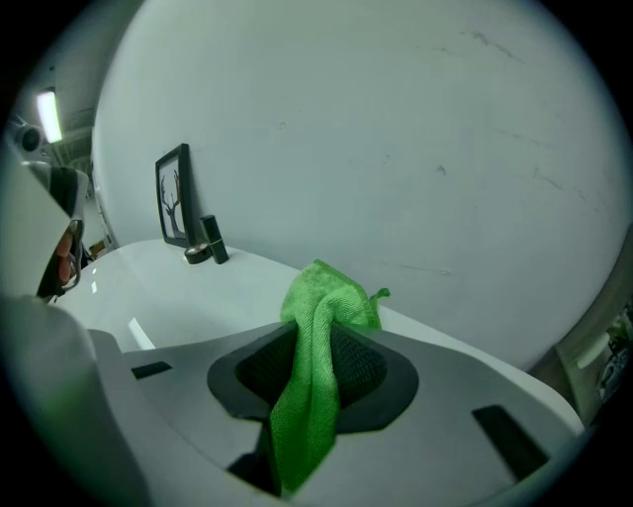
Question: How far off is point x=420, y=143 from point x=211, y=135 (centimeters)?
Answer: I'd say 29.2 centimeters.

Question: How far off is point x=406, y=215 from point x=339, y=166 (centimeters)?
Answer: I'd say 9.6 centimeters.

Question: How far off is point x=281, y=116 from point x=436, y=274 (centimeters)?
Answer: I'd say 29.5 centimeters.

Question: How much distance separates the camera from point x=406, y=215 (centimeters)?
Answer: About 16.1 centimeters.

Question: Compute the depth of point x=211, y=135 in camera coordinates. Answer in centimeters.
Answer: Around 17.3 centimeters.

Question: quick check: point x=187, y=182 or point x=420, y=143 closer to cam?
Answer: Point x=420, y=143.

